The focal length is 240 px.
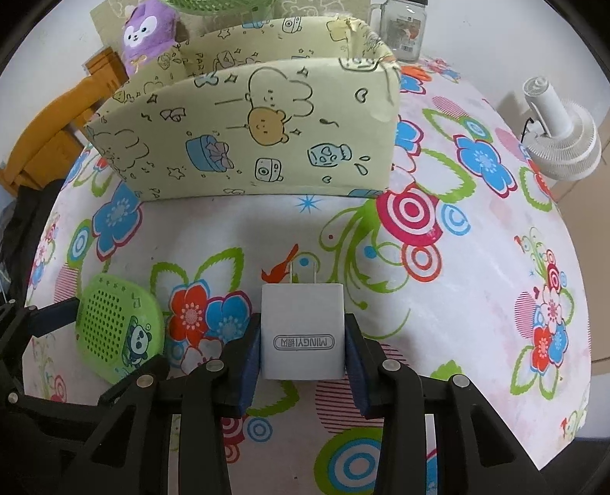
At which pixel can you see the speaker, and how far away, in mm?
(118, 328), 112 mm

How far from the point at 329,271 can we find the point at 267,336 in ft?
0.196

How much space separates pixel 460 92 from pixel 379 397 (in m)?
0.418

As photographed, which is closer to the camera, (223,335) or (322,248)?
(223,335)

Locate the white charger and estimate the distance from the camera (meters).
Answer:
(303, 332), 0.102 meters

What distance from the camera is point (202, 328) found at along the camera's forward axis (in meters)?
0.133

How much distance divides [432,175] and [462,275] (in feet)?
0.292

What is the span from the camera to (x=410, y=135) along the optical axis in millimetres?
198

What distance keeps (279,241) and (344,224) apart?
4.5cm

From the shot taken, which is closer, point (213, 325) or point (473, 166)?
point (213, 325)

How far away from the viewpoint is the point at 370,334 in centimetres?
12.7

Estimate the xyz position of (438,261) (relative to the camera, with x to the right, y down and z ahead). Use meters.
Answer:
(0.091, 0.008, 0.143)

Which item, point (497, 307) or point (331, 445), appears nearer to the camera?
point (331, 445)

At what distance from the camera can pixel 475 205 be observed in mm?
161

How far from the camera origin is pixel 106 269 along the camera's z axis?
15.5cm

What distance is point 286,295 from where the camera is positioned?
110 millimetres

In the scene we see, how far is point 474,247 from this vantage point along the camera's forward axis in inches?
5.74

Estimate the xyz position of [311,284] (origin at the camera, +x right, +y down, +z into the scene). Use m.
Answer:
(0.003, 0.018, 0.112)

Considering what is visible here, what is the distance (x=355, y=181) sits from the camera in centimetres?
14.2

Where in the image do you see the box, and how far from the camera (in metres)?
(247,140), 0.116 metres
